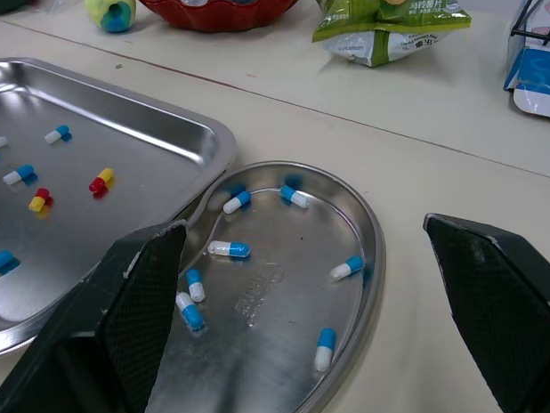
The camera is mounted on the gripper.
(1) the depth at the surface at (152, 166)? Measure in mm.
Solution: I'd say 263 mm.
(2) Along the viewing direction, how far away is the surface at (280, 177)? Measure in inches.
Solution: I'd say 9.4 in.
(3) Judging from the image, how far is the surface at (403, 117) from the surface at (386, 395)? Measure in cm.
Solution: It comes to 24.1 cm.
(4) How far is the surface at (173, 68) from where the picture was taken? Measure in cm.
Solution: About 38.2 cm from the camera.
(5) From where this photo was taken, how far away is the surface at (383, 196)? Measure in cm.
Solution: It's about 23.6 cm away.
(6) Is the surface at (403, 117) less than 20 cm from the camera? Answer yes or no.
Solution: No.
